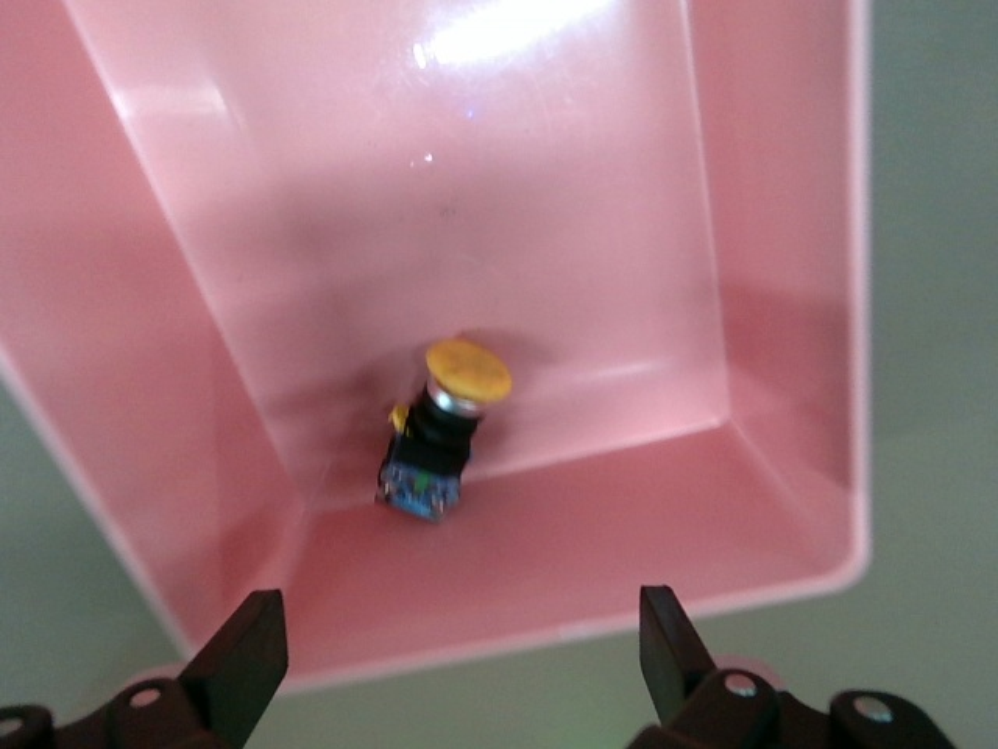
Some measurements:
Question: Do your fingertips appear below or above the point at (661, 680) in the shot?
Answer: above

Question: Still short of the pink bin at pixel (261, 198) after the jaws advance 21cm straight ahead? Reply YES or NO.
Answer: NO

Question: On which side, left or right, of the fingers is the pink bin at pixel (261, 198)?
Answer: left

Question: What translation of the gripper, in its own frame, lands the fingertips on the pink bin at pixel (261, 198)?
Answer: left: 8.6cm, up: 12.2cm, forward: 9.6cm

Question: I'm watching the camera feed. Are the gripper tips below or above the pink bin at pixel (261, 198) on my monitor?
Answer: below

